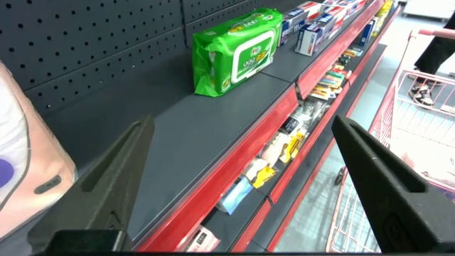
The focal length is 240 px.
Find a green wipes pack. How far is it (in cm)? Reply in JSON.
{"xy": [234, 49], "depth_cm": 38.5}
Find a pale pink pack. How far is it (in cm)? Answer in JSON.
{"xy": [25, 171], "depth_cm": 24.3}
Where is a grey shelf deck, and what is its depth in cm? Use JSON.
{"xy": [184, 135], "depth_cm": 36.5}
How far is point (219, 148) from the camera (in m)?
0.343
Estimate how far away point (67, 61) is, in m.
0.407
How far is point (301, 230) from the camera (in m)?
1.165
